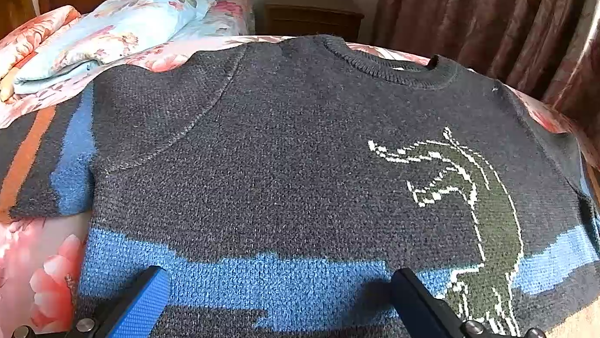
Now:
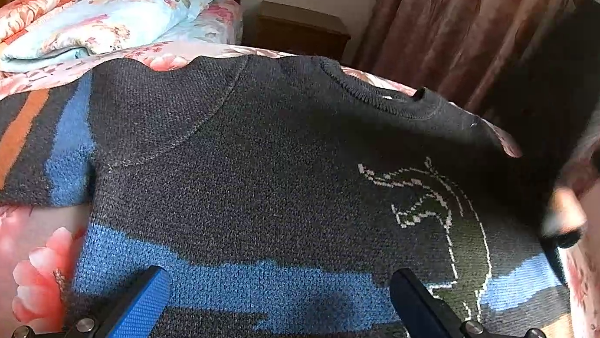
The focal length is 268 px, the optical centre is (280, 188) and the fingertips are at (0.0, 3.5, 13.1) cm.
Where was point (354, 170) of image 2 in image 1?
[364, 148]
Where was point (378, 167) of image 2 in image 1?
[391, 143]
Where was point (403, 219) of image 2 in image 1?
[421, 197]
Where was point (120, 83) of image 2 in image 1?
[119, 89]
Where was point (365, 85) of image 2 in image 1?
[374, 59]
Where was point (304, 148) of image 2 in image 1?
[308, 130]
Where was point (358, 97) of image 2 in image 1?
[366, 72]
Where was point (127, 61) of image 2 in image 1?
[125, 67]
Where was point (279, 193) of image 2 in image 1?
[281, 179]
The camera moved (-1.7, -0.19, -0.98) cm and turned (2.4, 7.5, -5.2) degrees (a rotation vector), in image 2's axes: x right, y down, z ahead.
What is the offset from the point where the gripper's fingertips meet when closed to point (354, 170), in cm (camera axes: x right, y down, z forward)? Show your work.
Match in image 1: (364, 148)
Lens distortion: small
Without the rotation = (364, 148) rotated by (-2.4, -7.5, 5.2) degrees = (329, 166)
Parallax in x = 329 - 354 = -25 px
Pixels from centre = 329 - 280 = 49 px
Depth = (focal length * move right - pixels from centre * move ahead) / parallax = (268 * (-1.7) - 49 * (-0.98)) / (-25) = (-455.6 - (-48.02)) / (-25) = -407.58 / (-25) = 16.3 cm
Right of the camera: about 4.7 cm
Down from the camera: about -1.1 cm
From the fingertips = (right, down, depth) - fingertips = (4.7, -1.1, 16.3) - (0.0, 3.5, 13.1) = (4.7, -4.6, 3.2) cm
Between the fingers? no
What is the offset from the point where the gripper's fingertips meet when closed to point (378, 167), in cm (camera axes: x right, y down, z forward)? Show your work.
Match in image 1: (391, 143)
Lens distortion: too large to triangulate
Estimated depth: about 17.5 cm
Right of the camera: about 6.8 cm
Down from the camera: about -1.4 cm
From the fingertips = (right, down, depth) - fingertips = (6.8, -1.4, 17.5) - (0.0, 3.5, 13.1) = (6.8, -4.9, 4.4) cm
Between the fingers? no
